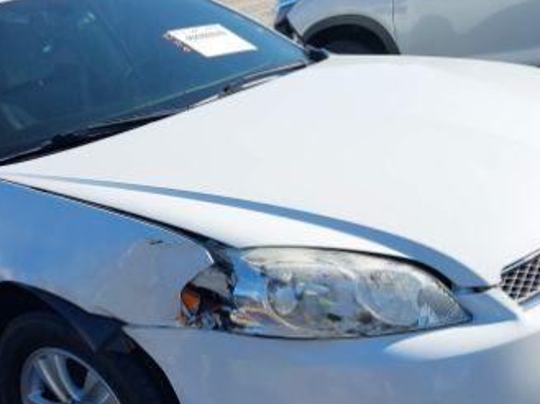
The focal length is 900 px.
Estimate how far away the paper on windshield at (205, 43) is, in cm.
377.3
